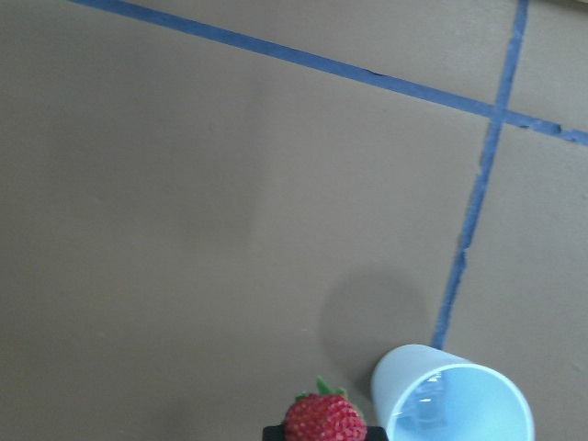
quick q: the spot at pixel (334, 279) under 20 inches from the cam?
Yes
what depth is the spot at pixel (297, 309) at
In inches, please.
12.0
depth from camera for the spot at pixel (5, 159)
In inches, please.
11.7
